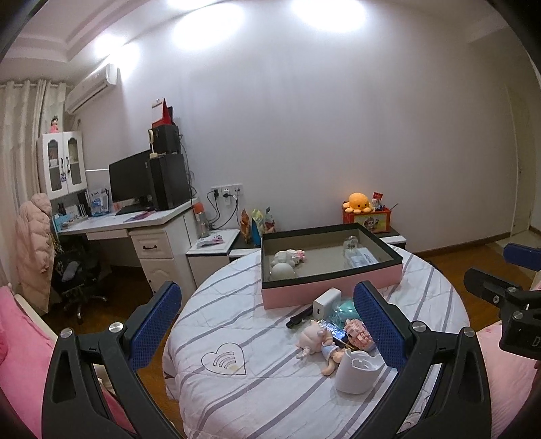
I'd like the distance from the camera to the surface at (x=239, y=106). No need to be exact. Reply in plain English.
From the lens, the surface at (x=239, y=106) is about 1.3 metres away.
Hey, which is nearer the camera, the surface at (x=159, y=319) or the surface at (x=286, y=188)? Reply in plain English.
When the surface at (x=159, y=319) and the surface at (x=286, y=188) are compared by distance to the camera, the closer is the surface at (x=159, y=319).
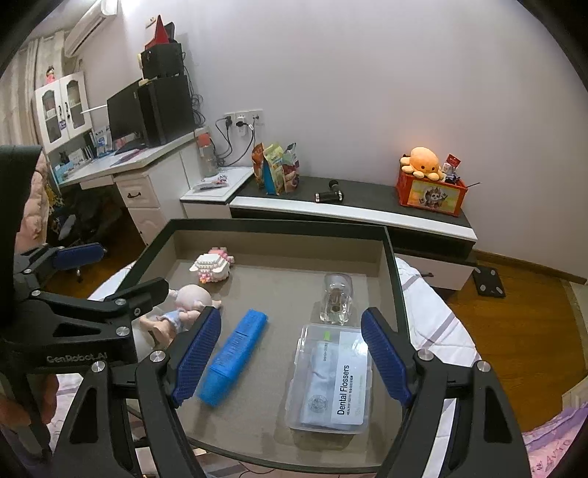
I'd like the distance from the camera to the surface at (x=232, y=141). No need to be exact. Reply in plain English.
From the lens, the surface at (x=232, y=141) is about 1.2 metres away.
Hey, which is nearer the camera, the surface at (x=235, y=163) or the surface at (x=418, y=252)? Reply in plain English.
When the surface at (x=235, y=163) and the surface at (x=418, y=252) are compared by distance to the camera, the closer is the surface at (x=418, y=252).
